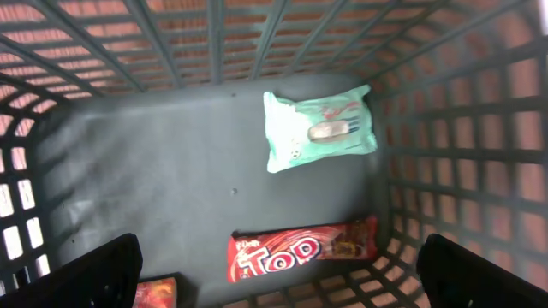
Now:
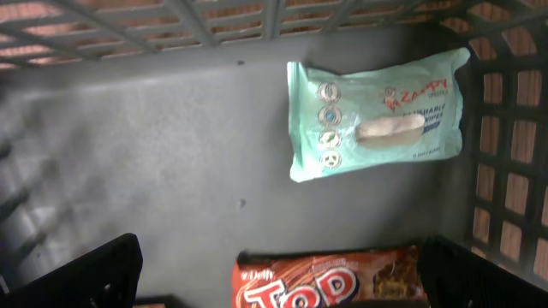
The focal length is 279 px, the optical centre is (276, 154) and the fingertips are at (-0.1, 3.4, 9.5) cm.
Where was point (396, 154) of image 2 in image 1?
[334, 147]
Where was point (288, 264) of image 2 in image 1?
[269, 236]
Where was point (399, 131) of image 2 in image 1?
[335, 133]
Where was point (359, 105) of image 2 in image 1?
[308, 116]
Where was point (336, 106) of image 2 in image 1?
[294, 117]
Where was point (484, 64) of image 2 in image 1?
[378, 94]
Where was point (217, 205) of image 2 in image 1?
[216, 194]
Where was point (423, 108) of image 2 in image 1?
[347, 117]
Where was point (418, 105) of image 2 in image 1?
[343, 116]
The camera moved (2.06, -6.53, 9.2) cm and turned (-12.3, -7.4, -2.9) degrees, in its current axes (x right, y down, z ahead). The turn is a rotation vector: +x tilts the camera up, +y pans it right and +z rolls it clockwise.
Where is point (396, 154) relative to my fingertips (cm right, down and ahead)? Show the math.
Same point in image 1: (334, 147)
Lens distortion: small
Without the rotation = (334, 147) rotated by (12.3, 7.4, 2.9) degrees = (377, 88)
Shift in y = 88 - 154 = -66 px
Pixels from centre = 88 - 154 = -66 px
Depth = (focal length · move down - pixels from centre · move ahead) / shift = (279 · (-6.53) - (-66) · 9.2) / (-66) = (-1821.87 - (-607.2)) / (-66) = -1214.67 / (-66) = 18.4 cm
Right of the camera = (x - centre x) · depth / focal length = (396 - 276) · 18.4 / 279 = 7.9 cm
Down from the camera = (y - centre y) · depth / focal length = (154 - 154) · 18.4 / 279 = 0.0 cm
From the fingertips = (right, down, depth) - fingertips = (7.9, 0.0, 18.4) - (-0.1, 3.4, 9.5) = (8.0, -3.4, 8.9) cm
Between the fingers? no
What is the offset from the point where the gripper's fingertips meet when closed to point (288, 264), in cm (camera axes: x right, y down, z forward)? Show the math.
Same point in image 1: (269, 236)
Lens distortion: small
Without the rotation = (269, 236) rotated by (12.3, 7.4, 2.9) degrees = (302, 175)
Shift in y = 175 - 264 = -89 px
Pixels from centre = 175 - 154 = 21 px
Depth = (focal length · move down - pixels from centre · move ahead) / shift = (279 · (-6.53) - 21 · 9.2) / (-89) = (-1821.87 - 193.2) / (-89) = -2015.07 / (-89) = 22.6 cm
Right of the camera = (x - centre x) · depth / focal length = (288 - 276) · 22.6 / 279 = 1.0 cm
Down from the camera = (y - centre y) · depth / focal length = (264 - 154) · 22.6 / 279 = 8.9 cm
From the fingertips = (right, down, depth) - fingertips = (1.0, 8.9, 22.6) - (-0.1, 3.4, 9.5) = (1.1, 5.5, 13.1) cm
Between the fingers? no
